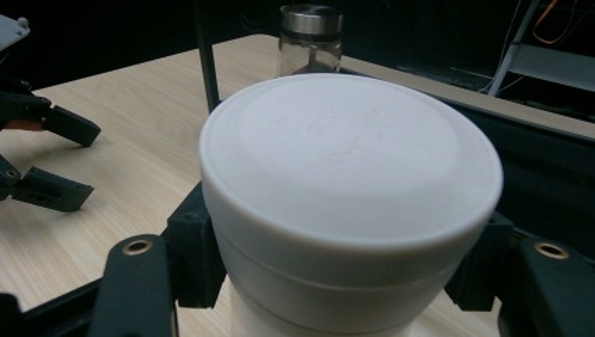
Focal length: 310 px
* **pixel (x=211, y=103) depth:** 33.7 cm
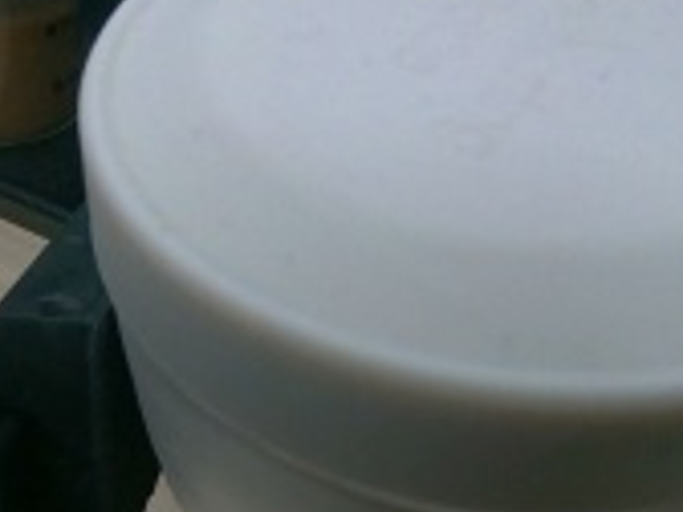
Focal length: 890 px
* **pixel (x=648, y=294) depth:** 5.4 cm
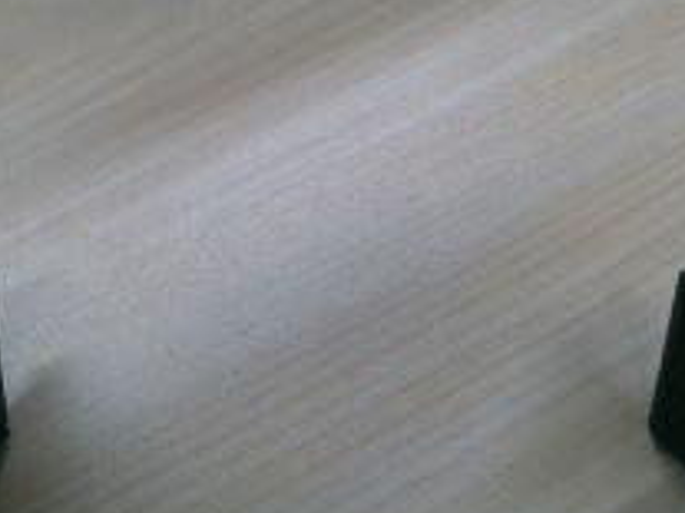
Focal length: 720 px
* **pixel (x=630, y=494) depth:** 13.4 cm
